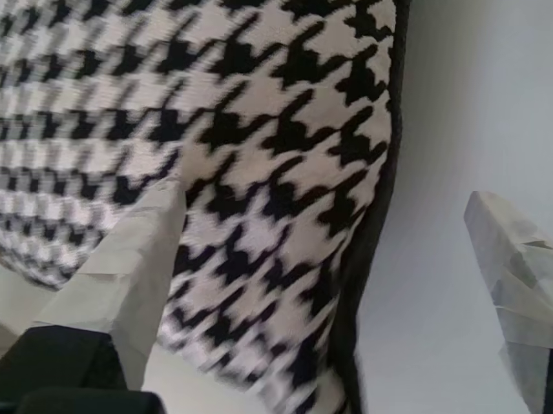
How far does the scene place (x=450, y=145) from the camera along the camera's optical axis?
18.3 cm

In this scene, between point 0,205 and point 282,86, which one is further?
point 0,205

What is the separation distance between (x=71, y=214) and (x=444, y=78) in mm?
180

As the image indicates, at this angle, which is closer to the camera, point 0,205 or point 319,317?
point 319,317

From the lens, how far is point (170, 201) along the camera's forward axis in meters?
0.133

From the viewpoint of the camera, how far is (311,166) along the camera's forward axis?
134 mm

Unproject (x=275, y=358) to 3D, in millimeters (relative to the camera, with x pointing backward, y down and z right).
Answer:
(-138, 51, 0)

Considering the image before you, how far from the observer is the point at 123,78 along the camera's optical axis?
161 millimetres

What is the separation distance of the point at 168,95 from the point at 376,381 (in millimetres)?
140

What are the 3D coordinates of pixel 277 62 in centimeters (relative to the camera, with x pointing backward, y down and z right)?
(-13.8, -4.8, 0.0)

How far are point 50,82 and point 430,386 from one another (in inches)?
8.02

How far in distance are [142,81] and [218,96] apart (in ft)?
0.113

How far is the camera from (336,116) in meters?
0.137

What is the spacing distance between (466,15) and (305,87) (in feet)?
0.367

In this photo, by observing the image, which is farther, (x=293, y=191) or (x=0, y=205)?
(x=0, y=205)

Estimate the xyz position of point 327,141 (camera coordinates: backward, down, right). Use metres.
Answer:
(-0.136, -0.021, 0.017)

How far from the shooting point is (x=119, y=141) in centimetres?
16.3

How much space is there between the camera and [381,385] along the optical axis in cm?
16.9

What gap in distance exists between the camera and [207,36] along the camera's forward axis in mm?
143

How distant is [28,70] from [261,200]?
13.5 cm

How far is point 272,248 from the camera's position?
13.8 centimetres
